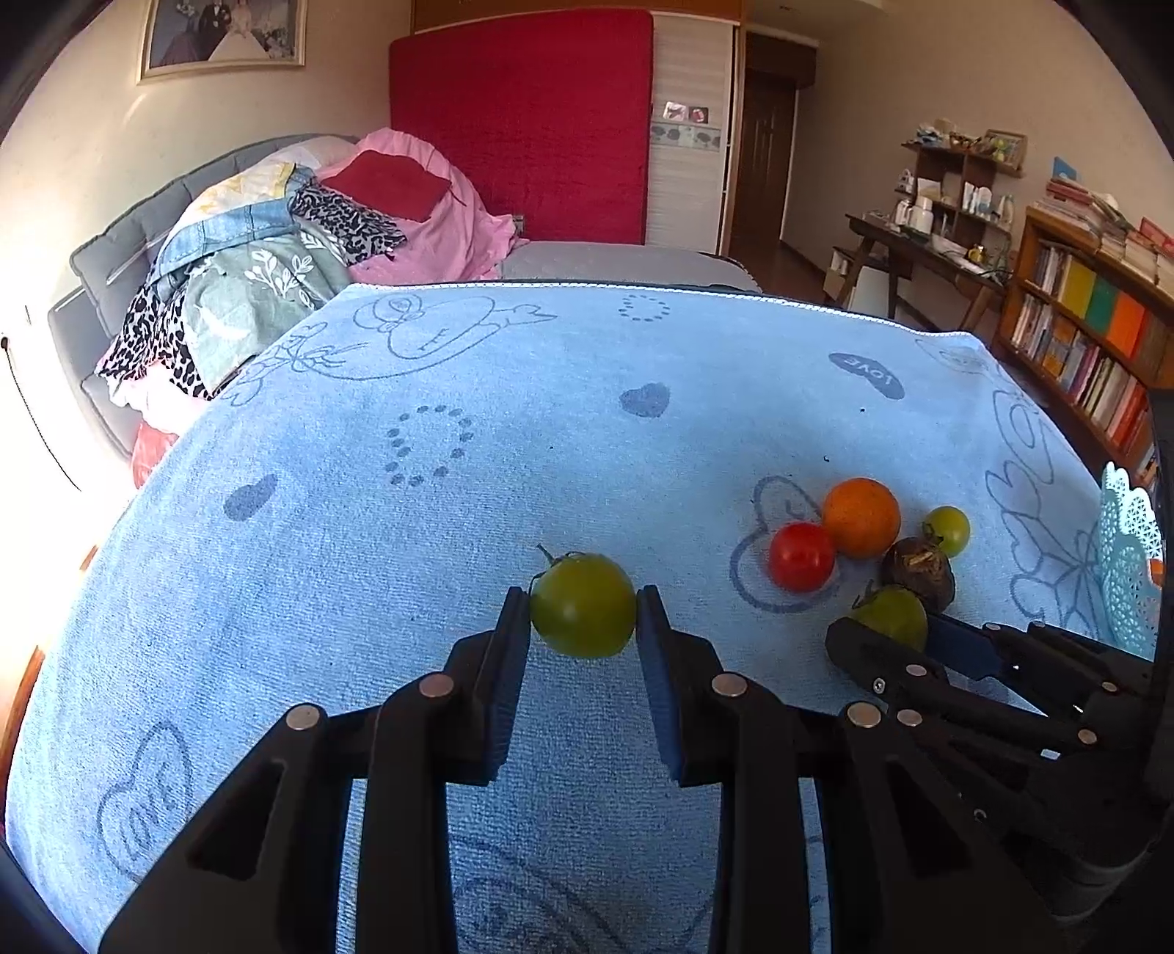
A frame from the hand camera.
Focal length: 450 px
Question: If the red tomato at (800, 561) were shoved to the left across the picture, would it head toward the middle or the edge?
Options: the edge | the middle
Answer: the middle

Question: If a person described the dark brown fruit at (915, 564) as being to the left of the green tomato at (585, 601) here, did they make an error?
Options: no | yes
Answer: yes

Question: If a crop mistakenly cut the red tomato at (800, 561) out of the photo, which half was removed, left or right?
Options: left | right
Answer: right

Question: Tapping the green tomato at (585, 601) on its left side as the camera sees it: will that move the green tomato at (585, 601) away from the dark brown fruit at (915, 564)?
Options: no | yes
Answer: no

Question: Someone directly in front of the camera, looking back at it, wants to face the blue cloth at (352, 508). Should they turn right or left?
Options: left | right
Answer: right

